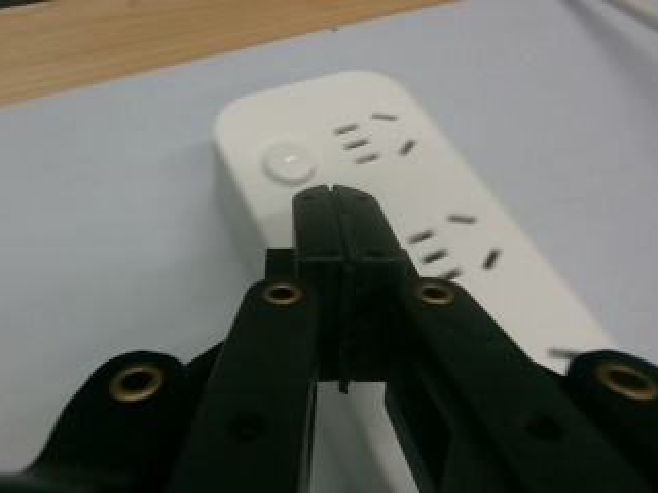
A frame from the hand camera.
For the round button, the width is 1.5 centimeters.
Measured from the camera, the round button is 13.2 centimeters away.
